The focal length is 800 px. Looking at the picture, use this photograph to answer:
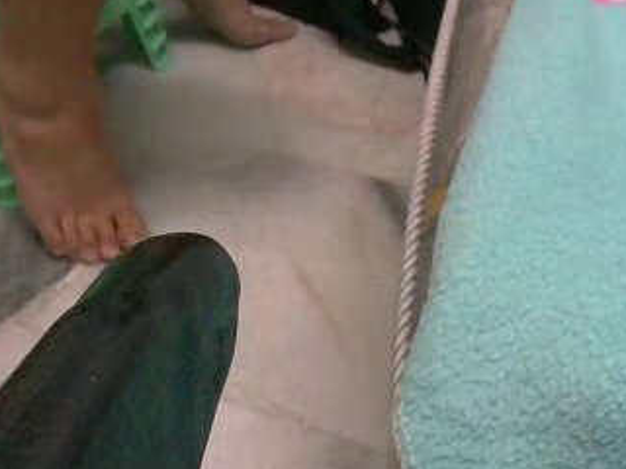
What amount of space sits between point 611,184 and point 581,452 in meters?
0.080

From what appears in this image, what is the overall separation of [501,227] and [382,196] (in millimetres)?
654

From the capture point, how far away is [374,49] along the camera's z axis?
3.432 ft

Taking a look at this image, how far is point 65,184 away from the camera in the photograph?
31.59 inches

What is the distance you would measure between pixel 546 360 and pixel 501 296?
2.0 centimetres

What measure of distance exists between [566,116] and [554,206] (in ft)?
0.138

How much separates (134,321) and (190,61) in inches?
40.33

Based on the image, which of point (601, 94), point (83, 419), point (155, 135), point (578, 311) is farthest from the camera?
point (155, 135)

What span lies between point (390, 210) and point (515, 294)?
2.142ft

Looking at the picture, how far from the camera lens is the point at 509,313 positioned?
0.608 ft

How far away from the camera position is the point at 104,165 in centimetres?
81.2

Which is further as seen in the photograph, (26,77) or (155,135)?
(155,135)

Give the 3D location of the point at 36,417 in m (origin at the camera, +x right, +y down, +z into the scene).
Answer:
(-0.021, 0.014, 0.067)

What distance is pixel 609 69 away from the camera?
0.260 m

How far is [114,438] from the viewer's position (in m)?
0.069

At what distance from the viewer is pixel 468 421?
0.177 meters

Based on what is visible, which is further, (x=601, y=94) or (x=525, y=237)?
(x=601, y=94)

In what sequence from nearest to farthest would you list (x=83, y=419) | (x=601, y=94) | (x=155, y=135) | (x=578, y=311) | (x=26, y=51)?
(x=83, y=419) < (x=578, y=311) < (x=601, y=94) < (x=26, y=51) < (x=155, y=135)

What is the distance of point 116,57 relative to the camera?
107.7 cm

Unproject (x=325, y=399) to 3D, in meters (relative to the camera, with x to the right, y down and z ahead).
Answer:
(0.013, 0.141, 0.689)

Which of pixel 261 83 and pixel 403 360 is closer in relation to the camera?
pixel 403 360

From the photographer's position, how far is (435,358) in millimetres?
185

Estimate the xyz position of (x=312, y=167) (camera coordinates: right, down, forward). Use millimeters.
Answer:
(2, -75, 901)
